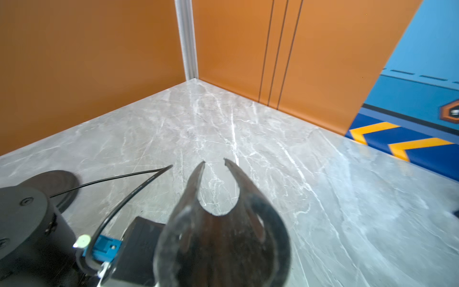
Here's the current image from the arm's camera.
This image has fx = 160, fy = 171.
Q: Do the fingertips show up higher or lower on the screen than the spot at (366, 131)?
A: The fingertips are lower in the camera image.
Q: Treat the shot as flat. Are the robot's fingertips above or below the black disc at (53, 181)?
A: The robot's fingertips appear below the black disc at (53, 181) in the shot.
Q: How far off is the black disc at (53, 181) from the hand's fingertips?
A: About 37.1cm from the black disc at (53, 181).
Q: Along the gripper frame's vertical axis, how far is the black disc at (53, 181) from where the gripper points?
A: The gripper should go 10.7cm down.
